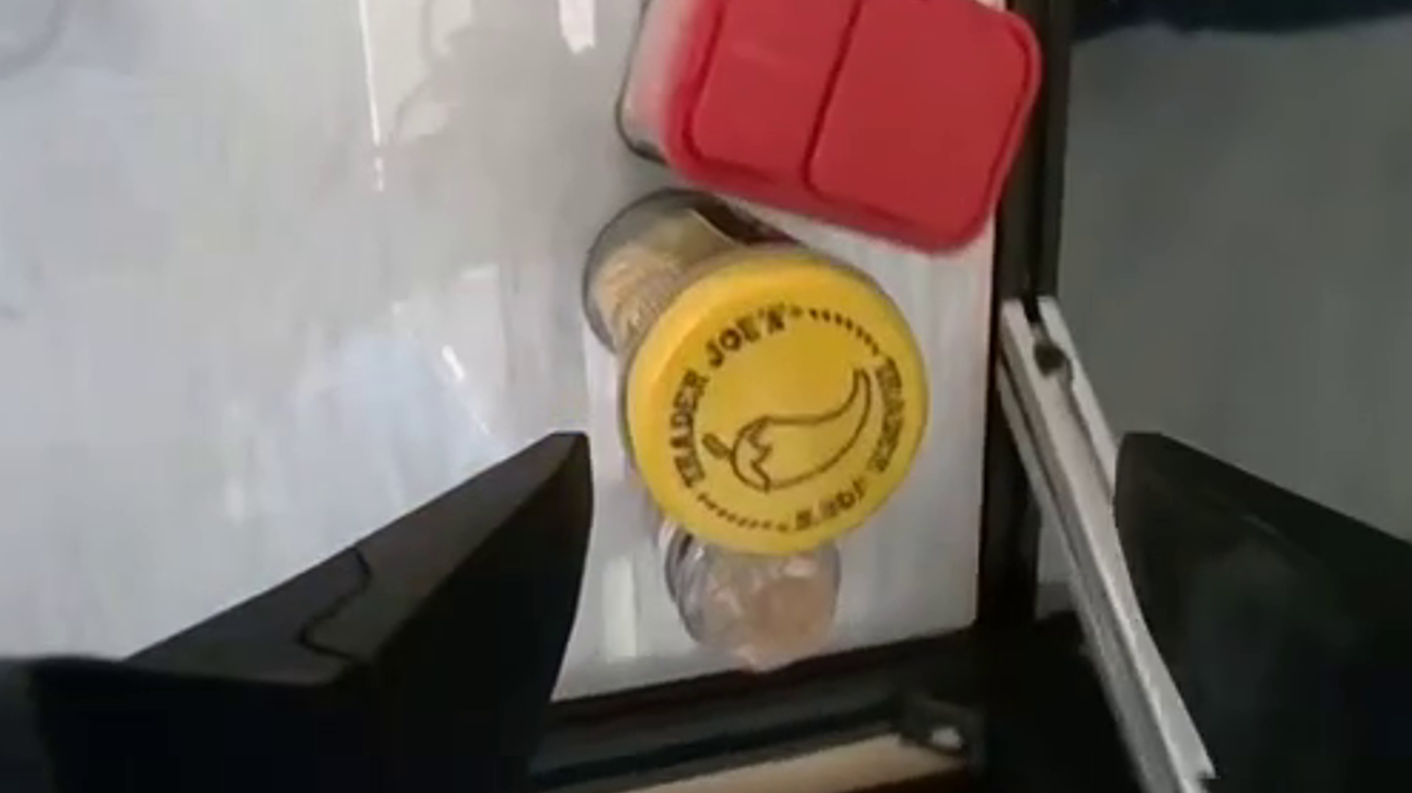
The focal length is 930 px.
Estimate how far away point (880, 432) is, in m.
0.147
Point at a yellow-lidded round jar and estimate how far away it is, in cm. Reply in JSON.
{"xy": [774, 403], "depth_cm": 14.0}
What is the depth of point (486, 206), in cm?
22.8
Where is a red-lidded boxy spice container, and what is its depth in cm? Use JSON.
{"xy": [840, 75], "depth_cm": 16.1}
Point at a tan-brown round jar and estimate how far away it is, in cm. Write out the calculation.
Location: (751, 597)
Edge pixels: (669, 591), (833, 611)
Size in pixels = √((833 − 669)² + (611 − 591)²) = 165 px
Actual size ≈ 3.9 cm
Distance = focal length × actual size ÷ size in pixels = 930 × 3.9 ÷ 165 = 22.0 cm
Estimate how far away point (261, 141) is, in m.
0.210
